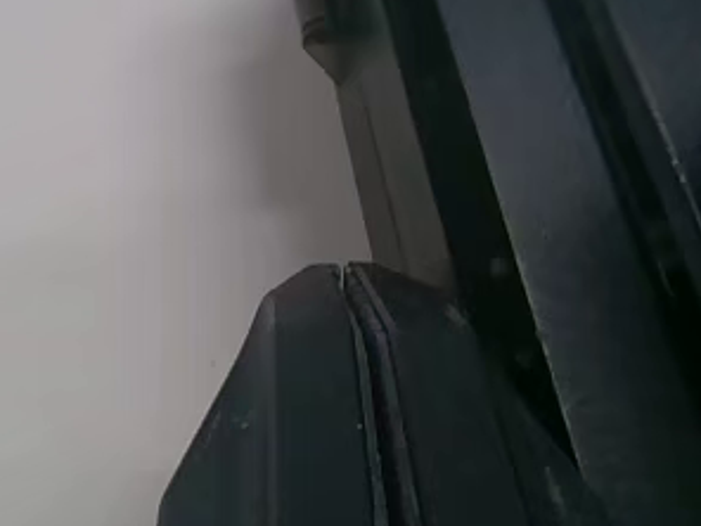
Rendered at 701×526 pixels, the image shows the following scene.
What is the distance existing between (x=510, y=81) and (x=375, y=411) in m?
0.05

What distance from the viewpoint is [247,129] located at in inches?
5.23

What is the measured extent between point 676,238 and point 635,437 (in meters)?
0.02

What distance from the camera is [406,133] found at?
0.325ft

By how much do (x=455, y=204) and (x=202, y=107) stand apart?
5.5cm

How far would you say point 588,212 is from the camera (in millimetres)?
93

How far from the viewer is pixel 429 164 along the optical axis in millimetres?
94

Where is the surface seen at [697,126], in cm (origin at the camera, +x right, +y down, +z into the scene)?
(3.6, -1.4, 10.0)

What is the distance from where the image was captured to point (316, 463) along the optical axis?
64 mm

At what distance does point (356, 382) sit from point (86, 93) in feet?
0.27

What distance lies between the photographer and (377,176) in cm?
10.9

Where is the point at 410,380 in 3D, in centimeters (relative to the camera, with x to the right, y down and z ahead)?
(0.4, 0.9, 7.3)

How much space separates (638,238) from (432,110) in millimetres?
24

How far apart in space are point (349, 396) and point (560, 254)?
0.03 m

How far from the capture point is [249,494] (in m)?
0.06

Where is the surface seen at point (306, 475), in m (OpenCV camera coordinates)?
(-0.003, 0.014, 0.063)

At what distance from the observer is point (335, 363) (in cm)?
7.4

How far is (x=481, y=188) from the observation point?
9.4 centimetres
